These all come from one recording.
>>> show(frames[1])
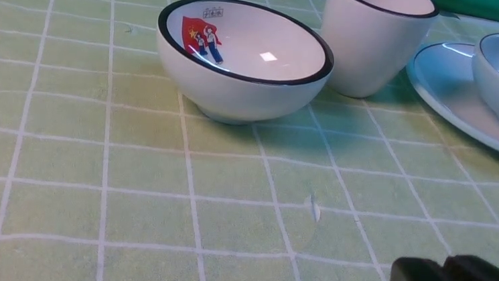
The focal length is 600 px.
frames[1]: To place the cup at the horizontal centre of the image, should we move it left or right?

left

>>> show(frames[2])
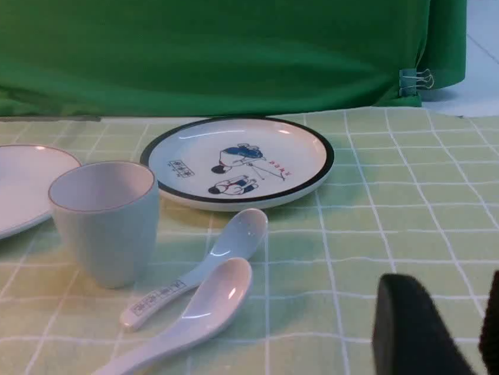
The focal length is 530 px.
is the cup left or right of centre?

left

